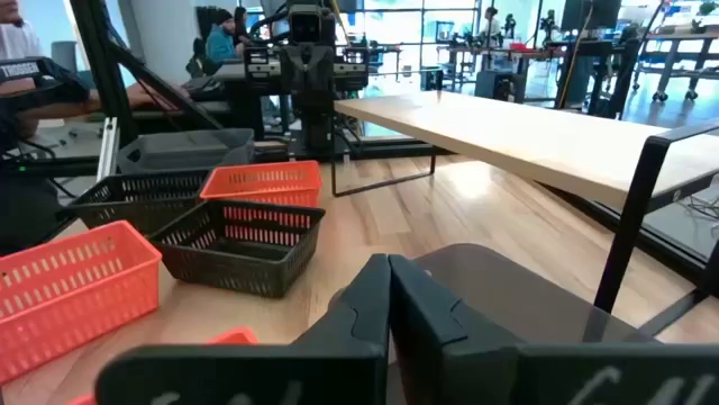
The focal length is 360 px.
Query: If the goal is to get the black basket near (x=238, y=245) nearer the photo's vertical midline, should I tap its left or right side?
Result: Left.
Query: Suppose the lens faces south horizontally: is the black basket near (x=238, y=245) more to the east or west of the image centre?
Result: East.
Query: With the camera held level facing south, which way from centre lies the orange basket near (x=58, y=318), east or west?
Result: East.
